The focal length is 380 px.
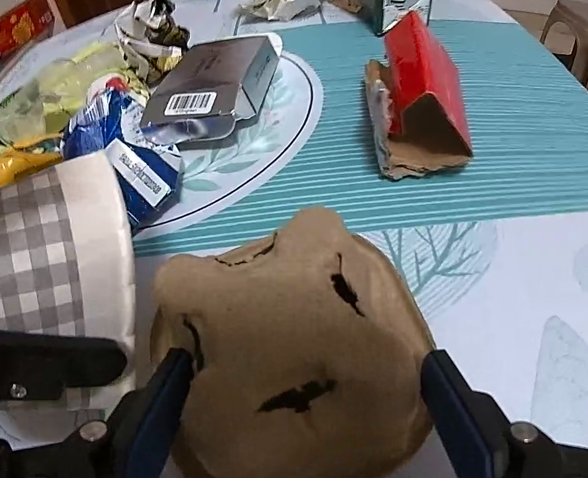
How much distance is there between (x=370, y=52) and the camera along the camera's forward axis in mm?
253

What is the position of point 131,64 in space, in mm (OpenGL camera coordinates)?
(-128, 137, -257)

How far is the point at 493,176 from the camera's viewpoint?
170 mm

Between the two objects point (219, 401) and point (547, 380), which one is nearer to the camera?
point (219, 401)

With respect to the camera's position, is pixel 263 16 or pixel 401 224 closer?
pixel 401 224

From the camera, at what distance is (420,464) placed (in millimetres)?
105

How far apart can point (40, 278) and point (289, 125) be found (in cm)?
15.9

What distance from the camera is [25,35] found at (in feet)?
4.37

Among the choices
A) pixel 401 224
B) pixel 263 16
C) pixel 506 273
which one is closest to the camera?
pixel 506 273

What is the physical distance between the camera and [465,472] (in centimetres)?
6.8

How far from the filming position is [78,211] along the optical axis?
0.10m

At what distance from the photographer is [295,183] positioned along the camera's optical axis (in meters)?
0.18

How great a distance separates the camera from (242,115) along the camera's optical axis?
0.644 feet

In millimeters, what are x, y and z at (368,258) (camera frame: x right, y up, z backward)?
(23, -6, -117)

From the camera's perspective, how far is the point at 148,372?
0.451 ft

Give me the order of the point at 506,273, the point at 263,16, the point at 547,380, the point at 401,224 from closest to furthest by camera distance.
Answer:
the point at 547,380
the point at 506,273
the point at 401,224
the point at 263,16

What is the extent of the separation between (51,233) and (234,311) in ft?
0.19

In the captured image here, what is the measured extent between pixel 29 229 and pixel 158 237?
0.292 feet

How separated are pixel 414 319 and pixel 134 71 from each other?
0.26m

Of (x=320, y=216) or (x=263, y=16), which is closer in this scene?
(x=320, y=216)

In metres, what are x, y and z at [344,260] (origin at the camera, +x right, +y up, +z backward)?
(0.015, -0.006, -0.110)

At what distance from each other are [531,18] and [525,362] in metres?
2.32

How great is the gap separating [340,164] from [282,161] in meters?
0.03
